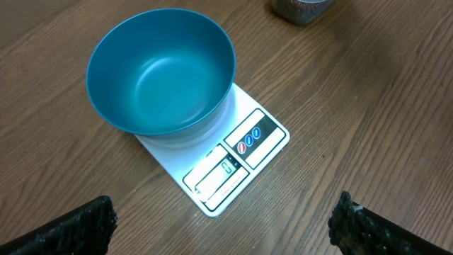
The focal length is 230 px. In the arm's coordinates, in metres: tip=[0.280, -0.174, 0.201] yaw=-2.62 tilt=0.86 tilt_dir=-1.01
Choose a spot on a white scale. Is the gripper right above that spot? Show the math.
White scale: pixel (214, 158)
Going straight down, the gripper lands at: (233, 221)
Offset right in the picture ≈ -0.023 m
Offset up in the picture ≈ 0.074 m
Picture right, in the arm's axes = (cos(yaw), sin(yaw)) = (cos(-2.62), sin(-2.62)) = (-0.867, -0.498)
Picture up, in the arm's axes = (-sin(yaw), cos(yaw)) = (0.498, -0.867)
Move = offset right × picture right + offset up × picture up = -0.023 × (-0.867, -0.498) + 0.074 × (0.498, -0.867) = (0.057, -0.053) m
New position = tip + move = (0.280, -0.174) + (0.057, -0.053) = (0.337, -0.227) m
Length of the move = √(0.057² + (-0.053)²) = 0.078 m
Lined up (within 0.02 m)? 0.078 ≥ 0.02, so no
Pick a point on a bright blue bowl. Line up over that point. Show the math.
Bright blue bowl: pixel (161, 71)
Going straight down, the gripper lands at: (233, 221)
Offset right in the picture ≈ -0.100 m
Offset up in the picture ≈ 0.193 m
Picture right, in the arm's axes = (cos(yaw), sin(yaw)) = (cos(-2.62), sin(-2.62)) = (-0.867, -0.498)
Picture up, in the arm's axes = (-sin(yaw), cos(yaw)) = (0.498, -0.867)
Move = offset right × picture right + offset up × picture up = -0.100 × (-0.867, -0.498) + 0.193 × (0.498, -0.867) = (0.183, -0.118) m
New position = tip + move = (0.280, -0.174) + (0.183, -0.118) = (0.463, -0.292) m
Length of the move = √(0.183² + (-0.118)²) = 0.218 m
Lined up before the move (within 0.02 m)? 0.218 ≥ 0.02, so no
